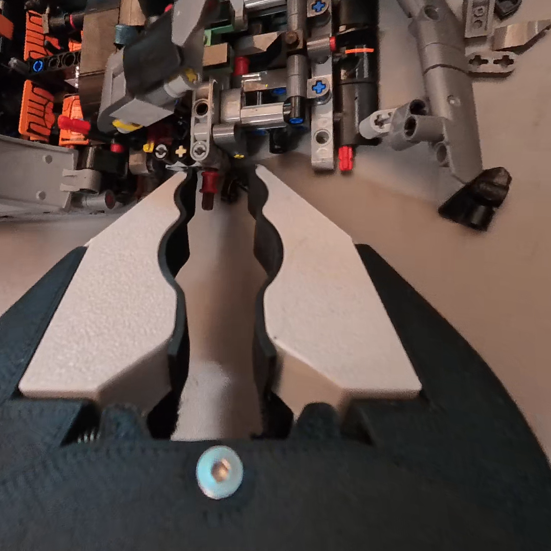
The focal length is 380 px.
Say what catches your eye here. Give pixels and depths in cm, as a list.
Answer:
- red pin [210, 182]: 14.0 cm
- lego car [65, 52]: 14.2 cm

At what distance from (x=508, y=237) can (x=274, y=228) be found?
0.081 m

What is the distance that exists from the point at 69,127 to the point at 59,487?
0.370ft

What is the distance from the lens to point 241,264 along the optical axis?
0.504 feet

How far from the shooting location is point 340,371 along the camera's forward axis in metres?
0.071

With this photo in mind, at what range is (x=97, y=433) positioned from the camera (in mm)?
65

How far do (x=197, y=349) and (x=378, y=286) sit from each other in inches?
3.67

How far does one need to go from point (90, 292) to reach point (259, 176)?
0.212 feet

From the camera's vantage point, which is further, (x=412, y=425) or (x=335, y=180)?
(x=335, y=180)

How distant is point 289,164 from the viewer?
0.148 meters

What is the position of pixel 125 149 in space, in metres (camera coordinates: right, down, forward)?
(-0.057, -0.048, 0.132)

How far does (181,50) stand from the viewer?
0.257ft

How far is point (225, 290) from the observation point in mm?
155

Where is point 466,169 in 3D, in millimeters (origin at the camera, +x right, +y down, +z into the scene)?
(53, -31, 110)

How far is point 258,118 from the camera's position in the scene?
12.6cm

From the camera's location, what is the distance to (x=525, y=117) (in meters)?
0.130

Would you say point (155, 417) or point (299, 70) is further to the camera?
point (155, 417)

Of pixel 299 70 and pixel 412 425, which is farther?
pixel 299 70
